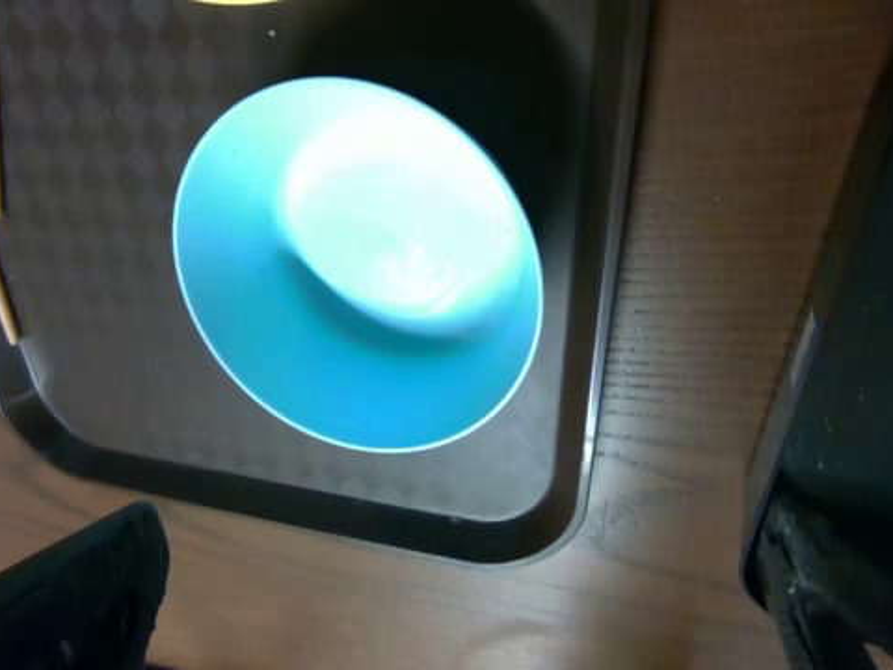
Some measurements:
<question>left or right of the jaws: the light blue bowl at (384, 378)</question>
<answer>Left</answer>
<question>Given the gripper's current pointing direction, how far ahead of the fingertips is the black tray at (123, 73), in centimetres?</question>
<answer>About 16.9 cm</answer>
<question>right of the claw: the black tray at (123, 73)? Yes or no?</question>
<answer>No</answer>
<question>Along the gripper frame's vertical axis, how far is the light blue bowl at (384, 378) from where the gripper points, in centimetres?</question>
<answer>4.0 cm down</answer>
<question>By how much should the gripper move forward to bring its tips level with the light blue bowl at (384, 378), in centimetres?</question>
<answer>About 12.9 cm</answer>
